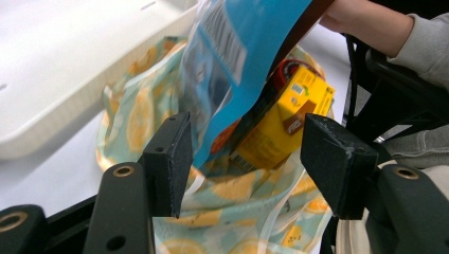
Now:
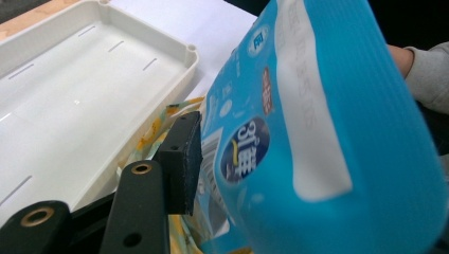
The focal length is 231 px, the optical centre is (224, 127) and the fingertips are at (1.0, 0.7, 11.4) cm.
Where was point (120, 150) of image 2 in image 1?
[108, 67]
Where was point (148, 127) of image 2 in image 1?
[143, 53]
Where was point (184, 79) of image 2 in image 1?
[183, 18]
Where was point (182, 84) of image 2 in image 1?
[181, 23]
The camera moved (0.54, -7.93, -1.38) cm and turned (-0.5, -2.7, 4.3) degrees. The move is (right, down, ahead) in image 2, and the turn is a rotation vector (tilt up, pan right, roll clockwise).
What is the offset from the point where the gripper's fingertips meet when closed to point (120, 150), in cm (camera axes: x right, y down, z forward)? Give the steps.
Match in image 1: (108, 67)
Lens distortion: small
Corrected for the turn = (108, 67) rotated by (0.5, 2.7, -4.3) degrees = (117, 75)
Parallax in y = 75 - 150 = -75 px
Pixels from centre = 75 - 127 = -52 px
Depth = (focal length * move down - pixels from centre * move ahead) / parallax = (231 * (-7.93) - (-52) * (-1.38)) / (-75) = (-1831.83 - 71.76) / (-75) = -1903.59 / (-75) = 25.4 cm
Right of the camera = (x - centre x) * depth / focal length = (120 - 224) * 25.4 / 231 = -11.4 cm
Down from the camera = (y - centre y) * depth / focal length = (150 - 127) * 25.4 / 231 = 2.5 cm
From the fingertips = (right, down, depth) - fingertips = (-11.4, 2.5, 25.4) - (1.0, 0.7, 11.4) = (-12.4, 1.8, 14.0) cm
Between the fingers? no
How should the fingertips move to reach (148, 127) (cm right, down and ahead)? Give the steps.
Match in image 1: (143, 53)
Lens distortion: small
Corrected for the turn = (143, 53) rotated by (0.5, 2.7, -4.3) degrees = (150, 58)
Parallax in y = 58 - 127 = -69 px
Pixels from centre = 58 - 127 = -69 px
Depth = (focal length * move down - pixels from centre * move ahead) / parallax = (231 * (-7.93) - (-69) * (-1.38)) / (-69) = (-1831.83 - 95.22) / (-69) = -1927.05 / (-69) = 27.9 cm
Right of the camera = (x - centre x) * depth / focal length = (148 - 224) * 27.9 / 231 = -9.2 cm
Down from the camera = (y - centre y) * depth / focal length = (127 - 127) * 27.9 / 231 = 0.0 cm
From the fingertips = (right, down, depth) - fingertips = (-9.2, 0.0, 27.9) - (1.0, 0.7, 11.4) = (-10.2, -0.7, 16.5) cm
Between the fingers? no
